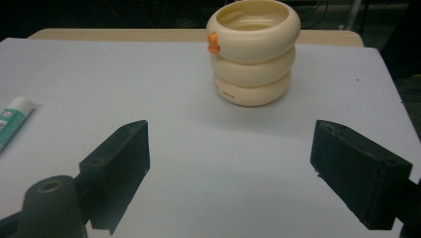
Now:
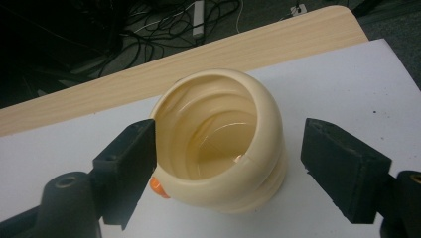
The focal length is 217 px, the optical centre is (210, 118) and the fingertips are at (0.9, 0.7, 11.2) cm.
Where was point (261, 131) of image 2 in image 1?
[290, 21]
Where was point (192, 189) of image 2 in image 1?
[234, 36]
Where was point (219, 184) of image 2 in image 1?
[257, 35]
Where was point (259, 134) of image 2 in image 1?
[289, 21]
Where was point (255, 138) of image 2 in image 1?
[285, 22]
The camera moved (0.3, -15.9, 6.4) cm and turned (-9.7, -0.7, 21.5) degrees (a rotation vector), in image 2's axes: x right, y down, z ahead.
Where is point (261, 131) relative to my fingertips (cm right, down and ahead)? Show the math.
In image 1: (290, 21)
Lens distortion: small
With the camera's turn undone = (290, 21) rotated by (9.7, 0.7, -21.5) degrees = (249, -54)
Parallax in y = -54 - 131 = -185 px
Pixels from centre = -54 - 118 = -172 px
Depth = (focal length * move down - pixels from centre * move ahead) / parallax = (217 * (-15.9) - (-172) * 6.4) / (-185) = (-3450.3 - (-1100.8)) / (-185) = -2349.5 / (-185) = 12.7 cm
Right of the camera = (x - centre x) * depth / focal length = (261 - 210) * 12.7 / 217 = 3.0 cm
Down from the camera = (y - centre y) * depth / focal length = (131 - 118) * 12.7 / 217 = 0.8 cm
From the fingertips = (right, down, depth) - fingertips = (3.0, 0.8, 12.7) - (0.9, 0.7, 11.2) = (2.1, 0.1, 1.5) cm
Would the fingertips close on that exact spot? maybe
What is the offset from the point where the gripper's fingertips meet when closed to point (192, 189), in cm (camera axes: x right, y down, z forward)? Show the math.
In image 1: (234, 36)
Lens distortion: small
With the camera's turn undone = (234, 36) rotated by (9.7, 0.7, -21.5) degrees = (197, -13)
Parallax in y = -13 - 189 = -202 px
Pixels from centre = -13 - 118 = -131 px
Depth = (focal length * move down - pixels from centre * move ahead) / parallax = (217 * (-15.9) - (-131) * 6.4) / (-202) = (-3450.3 - (-838.4)) / (-202) = -2611.9 / (-202) = 12.9 cm
Right of the camera = (x - centre x) * depth / focal length = (192 - 210) * 12.9 / 217 = -1.1 cm
Down from the camera = (y - centre y) * depth / focal length = (189 - 118) * 12.9 / 217 = 4.2 cm
From the fingertips = (right, down, depth) - fingertips = (-1.1, 4.2, 12.9) - (0.9, 0.7, 11.2) = (-2.0, 3.5, 1.7) cm
Would the fingertips close on that exact spot? no
